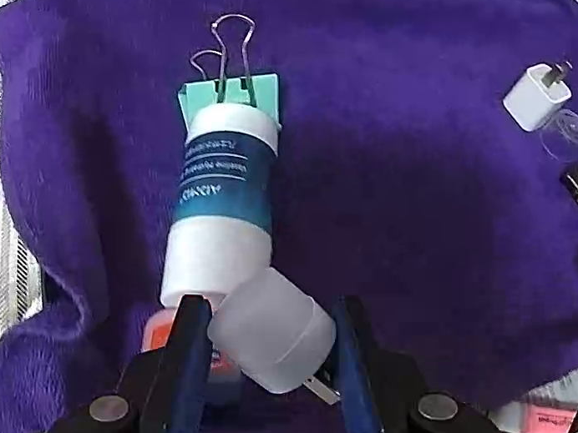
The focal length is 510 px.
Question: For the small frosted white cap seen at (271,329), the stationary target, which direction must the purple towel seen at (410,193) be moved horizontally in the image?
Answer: left

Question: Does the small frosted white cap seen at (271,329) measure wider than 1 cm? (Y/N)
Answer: Y

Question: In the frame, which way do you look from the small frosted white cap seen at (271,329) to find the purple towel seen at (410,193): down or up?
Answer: up

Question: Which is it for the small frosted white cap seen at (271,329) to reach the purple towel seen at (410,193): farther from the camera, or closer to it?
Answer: farther

